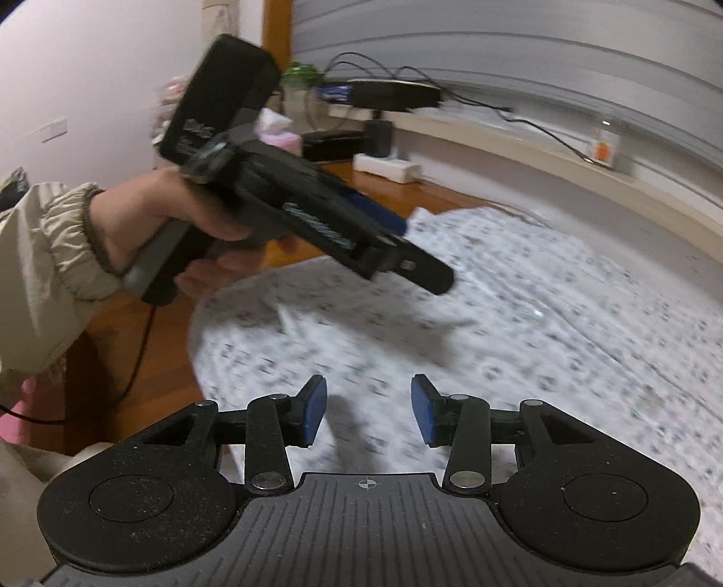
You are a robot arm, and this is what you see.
Question: Note to self: check how much farther the surface at 443,357 is from the camera than the surface at 193,109. Reply in plain English.
Answer: 3.2 inches.

Question: Tell me how far into the scene the surface at 467,227 sits, measured from the camera. Reply in plain English.
Answer: Roughly 14.4 inches from the viewpoint.

Question: Order the surface at 495,221 and the surface at 623,476 by distance to the camera: which is closest? Reply in plain English.
Answer: The surface at 623,476, I think.

Question: How far do you reckon the surface at 623,476 is from the surface at 467,227? Reply in plain English.
Answer: That's roughly 13.6 inches.

Question: How far from the camera would you say the surface at 486,173 is? Reply in plain English.
Answer: I'd estimate 19.0 inches.

Question: Guess how far the surface at 555,379 is from the lens. Reply in plain English.
Answer: That's 7.7 inches.

Question: How far is the surface at 495,221 to the surface at 555,379? Reply in plain English.
Answer: Best guess: 10.3 inches.

